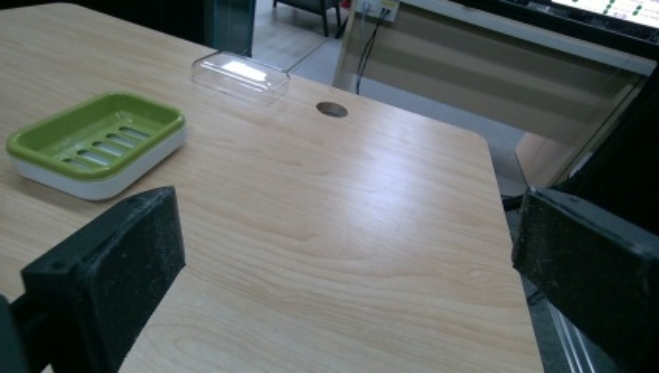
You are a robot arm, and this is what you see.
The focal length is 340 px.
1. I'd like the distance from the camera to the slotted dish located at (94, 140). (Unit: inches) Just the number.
12.3
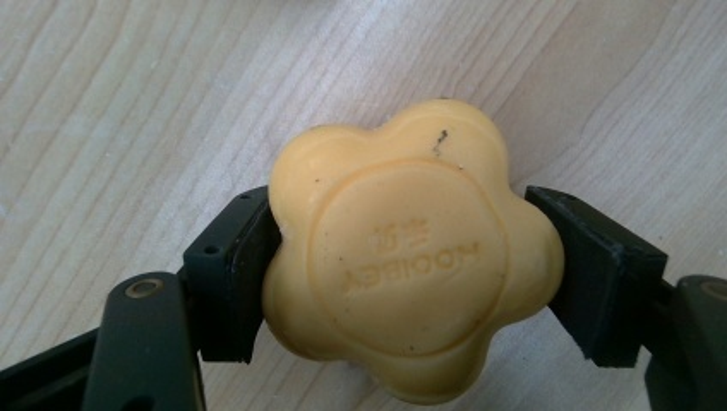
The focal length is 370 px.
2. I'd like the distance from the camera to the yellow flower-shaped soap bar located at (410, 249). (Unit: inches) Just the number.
2.4
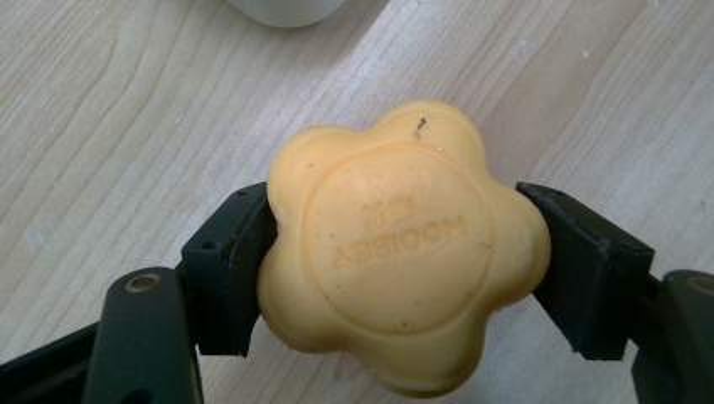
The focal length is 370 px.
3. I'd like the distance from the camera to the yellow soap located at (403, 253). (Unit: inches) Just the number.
2.3
